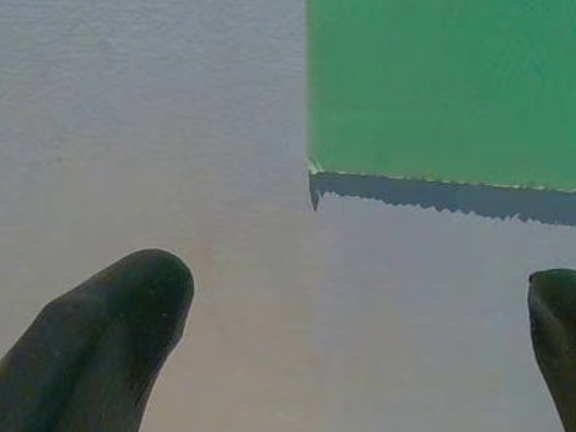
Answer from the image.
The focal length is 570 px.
> the depth at pixel (156, 357)?
Options: 9.0 cm | 18.6 cm
9.0 cm
> How much larger is the depth of pixel (375, 342) than that of pixel (325, 181)?
Options: 4.3 cm | 7.9 cm
7.9 cm
> Which object, pixel (515, 240) or pixel (9, 250), has more distance to the camera?
Options: pixel (515, 240) | pixel (9, 250)
pixel (9, 250)
> From this vantage point, how far off is pixel (267, 84)?
Options: 128.3 cm | 22.0 cm | 71.3 cm | 39.6 cm
22.0 cm
> Let me know the depth of pixel (391, 240).
Options: 45.3 cm | 9.6 cm | 16.1 cm | 27.0 cm
27.0 cm
